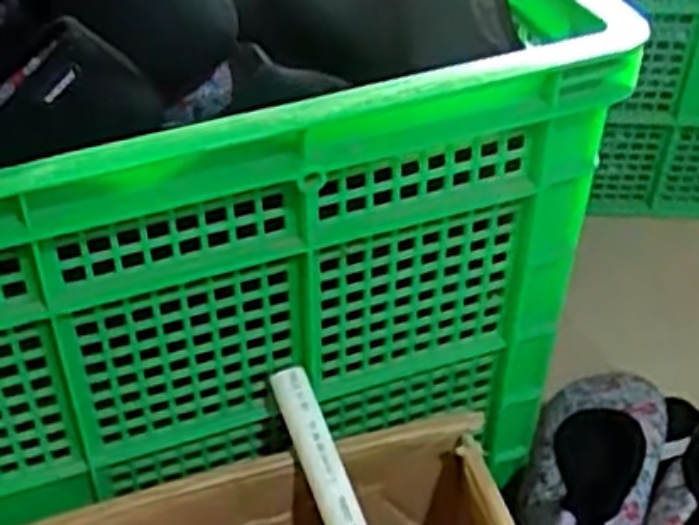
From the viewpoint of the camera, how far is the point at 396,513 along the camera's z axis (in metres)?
0.724

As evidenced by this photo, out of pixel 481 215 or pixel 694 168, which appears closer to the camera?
pixel 481 215

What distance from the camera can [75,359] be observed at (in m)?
0.594

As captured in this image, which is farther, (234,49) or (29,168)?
(234,49)

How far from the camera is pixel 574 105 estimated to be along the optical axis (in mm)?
618

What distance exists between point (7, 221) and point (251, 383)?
0.737 ft

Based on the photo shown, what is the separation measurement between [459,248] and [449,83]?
135 mm

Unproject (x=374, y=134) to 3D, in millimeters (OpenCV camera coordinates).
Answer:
(14, -73, 571)

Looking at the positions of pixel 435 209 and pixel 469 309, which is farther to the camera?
pixel 469 309

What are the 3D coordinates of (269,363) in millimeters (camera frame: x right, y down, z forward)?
(-54, 68, 665)

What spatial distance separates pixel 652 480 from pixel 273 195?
0.403 m

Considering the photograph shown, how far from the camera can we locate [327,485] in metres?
0.640

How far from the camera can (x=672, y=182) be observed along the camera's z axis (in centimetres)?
131.4

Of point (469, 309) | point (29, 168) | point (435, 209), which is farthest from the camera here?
point (469, 309)

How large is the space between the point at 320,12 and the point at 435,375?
0.273 meters

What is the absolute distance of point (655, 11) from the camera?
1.157m

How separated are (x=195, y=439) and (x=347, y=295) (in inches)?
5.79

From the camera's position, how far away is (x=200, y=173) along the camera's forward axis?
21.25 inches

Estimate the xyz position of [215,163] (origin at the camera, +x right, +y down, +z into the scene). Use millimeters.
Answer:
(-74, -54, 540)

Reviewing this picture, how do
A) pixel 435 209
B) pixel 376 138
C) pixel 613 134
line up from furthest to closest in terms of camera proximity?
pixel 613 134 → pixel 435 209 → pixel 376 138

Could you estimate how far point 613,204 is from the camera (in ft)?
4.412

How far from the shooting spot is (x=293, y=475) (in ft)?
2.176

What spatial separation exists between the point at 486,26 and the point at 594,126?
0.123m
